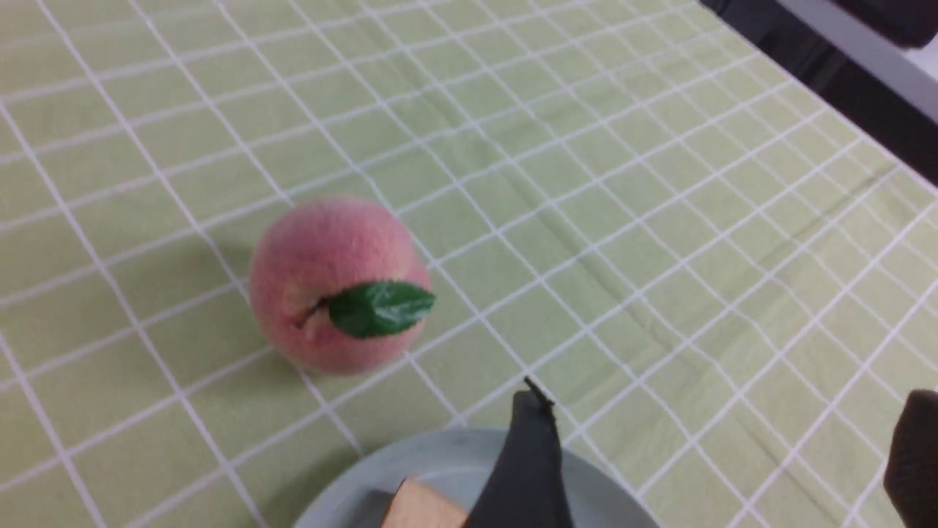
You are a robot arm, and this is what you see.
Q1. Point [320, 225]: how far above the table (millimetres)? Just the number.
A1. 73

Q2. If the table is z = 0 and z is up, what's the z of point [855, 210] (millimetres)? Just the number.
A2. 0

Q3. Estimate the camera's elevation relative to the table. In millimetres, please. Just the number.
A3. 292

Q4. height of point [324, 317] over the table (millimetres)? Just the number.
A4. 51

